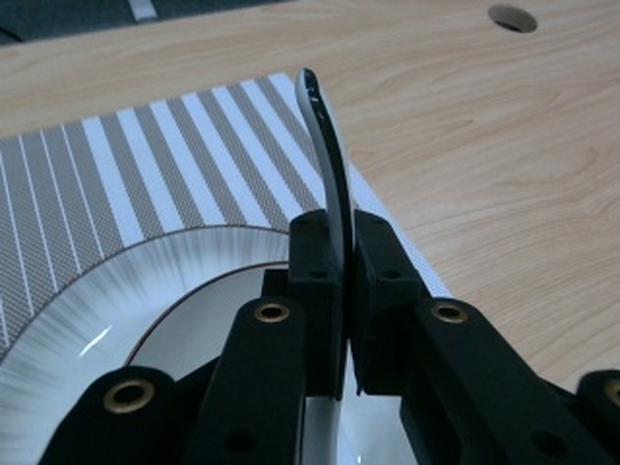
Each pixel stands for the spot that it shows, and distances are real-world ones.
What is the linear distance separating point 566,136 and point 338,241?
0.307 metres

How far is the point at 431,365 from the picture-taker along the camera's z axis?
67 mm

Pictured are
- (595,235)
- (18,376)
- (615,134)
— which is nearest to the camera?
(18,376)

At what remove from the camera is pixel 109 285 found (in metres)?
0.187

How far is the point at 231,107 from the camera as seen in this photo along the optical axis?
296 mm

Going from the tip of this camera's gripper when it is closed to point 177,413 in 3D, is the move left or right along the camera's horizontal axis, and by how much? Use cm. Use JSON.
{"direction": "left", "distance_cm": 2.5}

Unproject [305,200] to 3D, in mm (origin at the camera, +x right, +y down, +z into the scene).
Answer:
(-3, -20, 259)

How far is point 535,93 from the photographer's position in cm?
35.0

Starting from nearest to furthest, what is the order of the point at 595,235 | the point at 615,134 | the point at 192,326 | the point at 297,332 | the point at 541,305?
the point at 297,332
the point at 192,326
the point at 541,305
the point at 595,235
the point at 615,134

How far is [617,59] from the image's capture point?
1.296 ft

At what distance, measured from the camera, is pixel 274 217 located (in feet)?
0.818

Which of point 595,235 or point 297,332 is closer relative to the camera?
point 297,332

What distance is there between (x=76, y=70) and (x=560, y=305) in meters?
0.354

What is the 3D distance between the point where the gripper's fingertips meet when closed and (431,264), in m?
0.147

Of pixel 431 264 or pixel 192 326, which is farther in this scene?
pixel 431 264

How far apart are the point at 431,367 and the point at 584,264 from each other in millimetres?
244

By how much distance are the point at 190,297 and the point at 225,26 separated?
0.971 ft

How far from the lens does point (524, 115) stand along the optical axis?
333 millimetres

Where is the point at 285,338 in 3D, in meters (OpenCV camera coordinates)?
(-0.004, 0.017, 0.067)

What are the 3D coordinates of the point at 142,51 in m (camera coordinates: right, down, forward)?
(-0.129, -0.139, 0.318)

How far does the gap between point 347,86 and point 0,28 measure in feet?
4.529

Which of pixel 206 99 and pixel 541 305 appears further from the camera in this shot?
pixel 206 99

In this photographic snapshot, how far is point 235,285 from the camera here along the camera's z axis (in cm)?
13.6

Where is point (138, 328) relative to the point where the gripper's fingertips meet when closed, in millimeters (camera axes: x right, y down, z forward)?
(-87, 38, 81)

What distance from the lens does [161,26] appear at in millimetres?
339

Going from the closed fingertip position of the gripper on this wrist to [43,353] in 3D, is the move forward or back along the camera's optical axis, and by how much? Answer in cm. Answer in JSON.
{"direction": "forward", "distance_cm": 5.6}

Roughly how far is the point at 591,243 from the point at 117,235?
28.8 centimetres
